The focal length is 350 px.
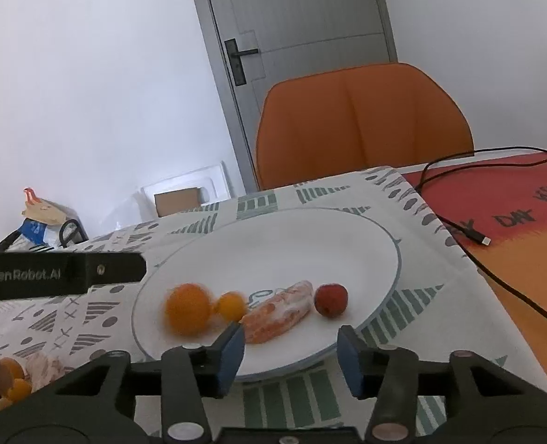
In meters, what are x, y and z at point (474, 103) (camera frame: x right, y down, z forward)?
(0.664, -0.410, 0.981)

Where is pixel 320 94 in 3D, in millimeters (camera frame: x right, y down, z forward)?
(102, -288, 743)

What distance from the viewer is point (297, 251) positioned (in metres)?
0.32

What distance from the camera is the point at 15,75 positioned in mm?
1476

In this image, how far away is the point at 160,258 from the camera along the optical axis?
0.41 meters

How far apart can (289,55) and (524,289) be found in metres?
1.56

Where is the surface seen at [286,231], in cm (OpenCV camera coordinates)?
(1.2, 0.9, 33.2)

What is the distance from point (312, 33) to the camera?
148.4 centimetres

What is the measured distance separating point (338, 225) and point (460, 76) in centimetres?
105.1

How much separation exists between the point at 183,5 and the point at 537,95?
1.52m

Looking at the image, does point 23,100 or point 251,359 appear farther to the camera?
point 23,100

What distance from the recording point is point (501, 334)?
6.77 inches

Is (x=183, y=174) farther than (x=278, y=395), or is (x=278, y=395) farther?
(x=183, y=174)

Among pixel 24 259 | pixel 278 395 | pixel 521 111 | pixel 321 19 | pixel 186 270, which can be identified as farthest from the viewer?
pixel 321 19

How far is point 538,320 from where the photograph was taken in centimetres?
18.3

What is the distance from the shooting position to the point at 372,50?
59.50 inches

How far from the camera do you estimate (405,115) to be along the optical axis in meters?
0.72

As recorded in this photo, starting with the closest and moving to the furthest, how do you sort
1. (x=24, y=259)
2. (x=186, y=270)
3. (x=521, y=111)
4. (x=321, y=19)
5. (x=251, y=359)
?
(x=24, y=259), (x=251, y=359), (x=186, y=270), (x=521, y=111), (x=321, y=19)

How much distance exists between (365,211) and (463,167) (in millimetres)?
200

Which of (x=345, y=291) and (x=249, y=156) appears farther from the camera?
(x=249, y=156)

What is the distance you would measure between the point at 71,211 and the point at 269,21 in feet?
4.88

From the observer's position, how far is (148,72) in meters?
1.55

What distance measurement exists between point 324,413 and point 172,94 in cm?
168.5
